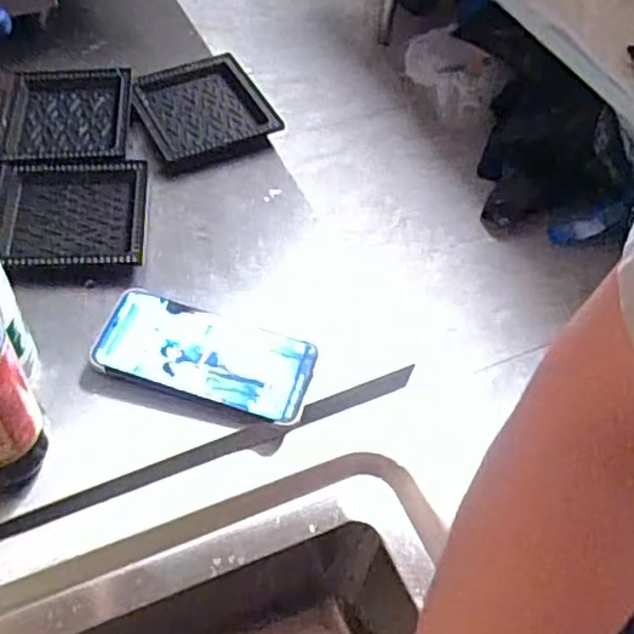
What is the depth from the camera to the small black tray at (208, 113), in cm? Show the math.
Edge pixels: (146, 131), (265, 96)
Real size parallel to the image plane: about 12.5 cm
Size in the image = sqrt((265 - 146)^2 + (131 - 96)^2) = 124 px
Focal length: about 720 px
Distance = focal length * real size / size in the image = 720 * 12.5 / 124 = 72.6 cm
